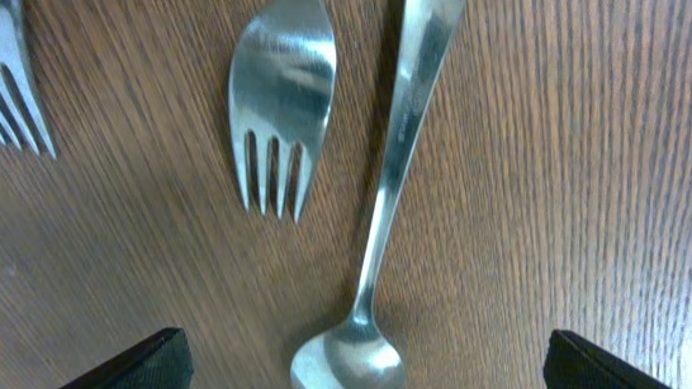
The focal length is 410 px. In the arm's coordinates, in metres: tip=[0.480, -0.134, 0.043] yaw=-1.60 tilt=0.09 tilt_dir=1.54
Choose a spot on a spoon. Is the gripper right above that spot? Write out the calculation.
Spoon: at (379, 226)
Going straight down, the gripper lands at: (375, 244)
Gap right in the picture: about 0.002 m
Gap up in the picture: about 0.007 m
Picture right, in the arm's axes = (cos(yaw), sin(yaw)) = (cos(-1.60), sin(-1.60)) = (-0.029, -1.000)
Picture up, in the arm's axes = (-sin(yaw), cos(yaw)) = (1.000, -0.029)
Move = gap right * picture right + gap up * picture up = 0.002 * (-0.029, -1.000) + 0.007 * (1.000, -0.029) = (0.007, -0.002) m
New position = tip + move = (0.480, -0.134) + (0.007, -0.002) = (0.487, -0.136) m
Length of the move = sqrt(0.007^2 + (-0.002)^2) = 0.007 m
Lined up (within 0.02 m)? 0.007 < 0.02, so yes
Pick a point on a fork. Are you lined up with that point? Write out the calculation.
Fork: at (281, 93)
Going straight down, the gripper lands at: (375, 244)
Gap right in the picture: about -0.024 m
Gap up in the picture: about 0.052 m
Picture right, in the arm's axes = (cos(yaw), sin(yaw)) = (cos(-1.60), sin(-1.60)) = (-0.029, -1.000)
Picture up, in the arm's axes = (-sin(yaw), cos(yaw)) = (1.000, -0.029)
Move = gap right * picture right + gap up * picture up = -0.024 * (-0.029, -1.000) + 0.052 * (1.000, -0.029) = (0.053, 0.022) m
New position = tip + move = (0.480, -0.134) + (0.053, 0.022) = (0.533, -0.112) m
Length of the move = sqrt(0.053^2 + 0.022^2) = 0.057 m
Lined up (within 0.02 m)? 0.057 >= 0.02, so no
